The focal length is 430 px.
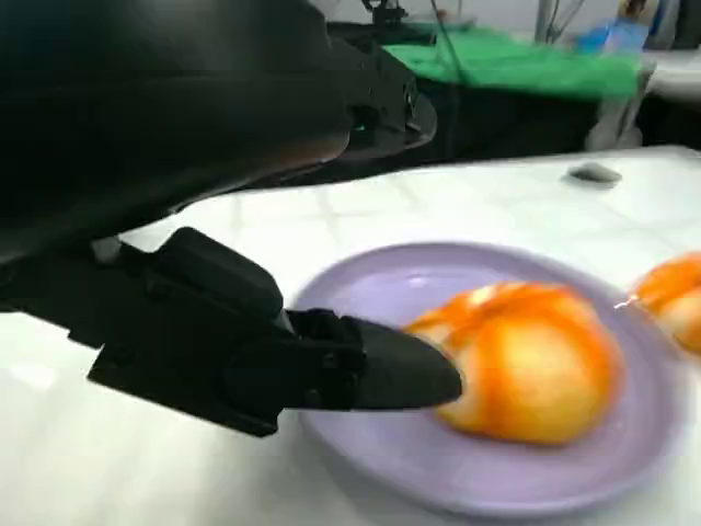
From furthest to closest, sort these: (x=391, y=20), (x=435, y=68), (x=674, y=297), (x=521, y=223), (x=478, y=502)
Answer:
1. (x=391, y=20)
2. (x=435, y=68)
3. (x=521, y=223)
4. (x=674, y=297)
5. (x=478, y=502)

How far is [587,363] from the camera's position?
0.591 ft

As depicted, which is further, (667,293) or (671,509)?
(667,293)

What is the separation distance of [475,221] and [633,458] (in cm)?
27.6

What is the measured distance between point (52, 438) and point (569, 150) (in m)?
0.857

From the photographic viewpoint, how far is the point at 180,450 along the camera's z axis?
0.675 ft

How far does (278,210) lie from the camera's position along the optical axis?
1.503ft

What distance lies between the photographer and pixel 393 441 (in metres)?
0.200

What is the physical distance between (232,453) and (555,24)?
1.349m

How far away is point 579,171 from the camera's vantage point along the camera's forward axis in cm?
55.4

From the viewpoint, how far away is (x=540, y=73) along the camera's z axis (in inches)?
28.58

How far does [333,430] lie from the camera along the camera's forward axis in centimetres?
19.4

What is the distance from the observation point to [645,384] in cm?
21.8

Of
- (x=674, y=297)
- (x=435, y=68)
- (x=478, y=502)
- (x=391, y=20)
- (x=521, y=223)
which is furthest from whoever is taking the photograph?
(x=391, y=20)

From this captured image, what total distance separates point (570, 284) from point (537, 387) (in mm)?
130

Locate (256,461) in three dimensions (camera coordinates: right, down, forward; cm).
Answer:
(-4.6, 9.2, 20.0)

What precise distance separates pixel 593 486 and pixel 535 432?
2.9cm

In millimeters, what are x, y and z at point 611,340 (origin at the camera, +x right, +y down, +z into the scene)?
(150, 45, 251)

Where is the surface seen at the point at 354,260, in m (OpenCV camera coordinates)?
(-0.001, -0.003, 0.311)

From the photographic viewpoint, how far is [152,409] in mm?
228

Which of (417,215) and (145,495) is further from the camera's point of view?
(417,215)

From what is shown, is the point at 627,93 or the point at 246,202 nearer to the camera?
the point at 246,202

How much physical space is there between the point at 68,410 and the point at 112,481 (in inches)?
2.32
